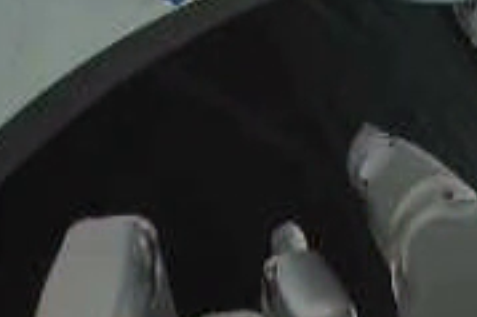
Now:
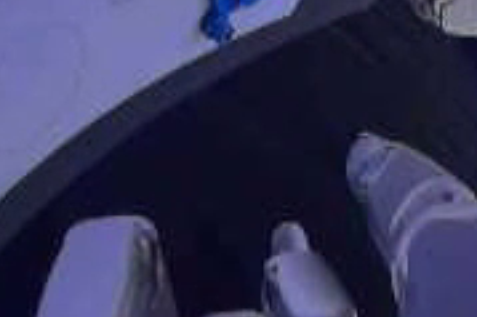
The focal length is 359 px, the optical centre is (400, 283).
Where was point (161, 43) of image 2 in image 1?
[110, 5]
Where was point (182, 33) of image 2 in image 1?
out of view
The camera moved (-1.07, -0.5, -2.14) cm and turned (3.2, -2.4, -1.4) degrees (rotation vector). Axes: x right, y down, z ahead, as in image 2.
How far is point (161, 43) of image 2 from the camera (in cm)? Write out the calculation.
Same point in image 1: (110, 5)
Lens distortion: too large to triangulate
Depth ≈ 19.7 cm
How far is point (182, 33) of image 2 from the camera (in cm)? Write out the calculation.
Same point in image 1: out of view, so can't triangulate
Depth ≈ 21.2 cm
